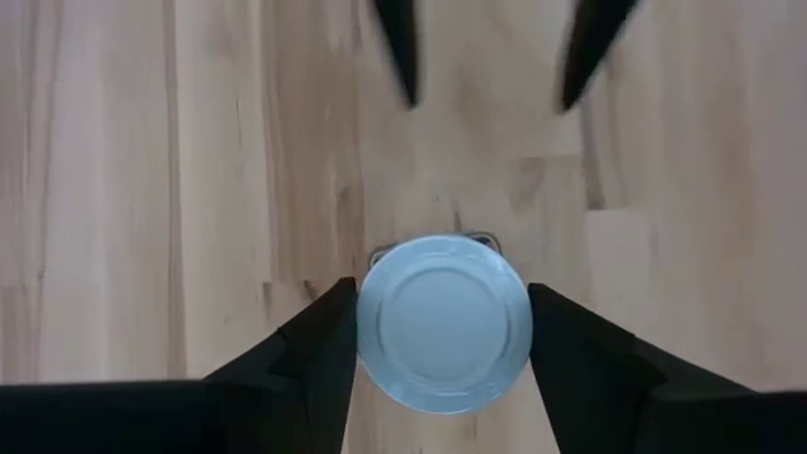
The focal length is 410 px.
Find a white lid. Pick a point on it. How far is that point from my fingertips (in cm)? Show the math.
Where the fingertips would meet: at (445, 298), depth ≈ 10.9 cm
White lid: at (444, 300), depth ≈ 9.9 cm
Ahead = object depth − fingertip depth = 9.9 − 10.9 = -1.0 cm
Right of the fingertips ≈ -0.1 cm
Down from the fingertips ≈ -0.1 cm
Straight-line distance = √(ahead² + right² + down²) = √((-1.0)² + (-0.1)² + (-0.1)²) = 1.0 cm
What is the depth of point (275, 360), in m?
0.063
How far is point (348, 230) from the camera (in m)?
0.221
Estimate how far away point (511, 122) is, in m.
0.220
